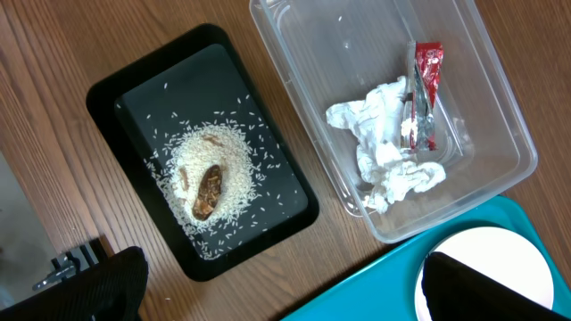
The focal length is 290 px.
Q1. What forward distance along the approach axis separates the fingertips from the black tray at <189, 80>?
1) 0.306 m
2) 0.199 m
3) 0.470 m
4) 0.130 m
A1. 1)

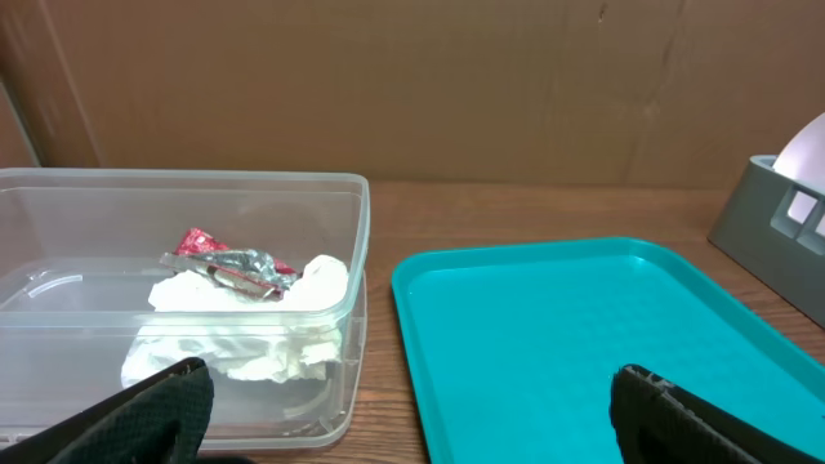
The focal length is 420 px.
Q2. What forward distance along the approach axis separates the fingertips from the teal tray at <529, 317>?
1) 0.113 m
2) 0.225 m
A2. 2)

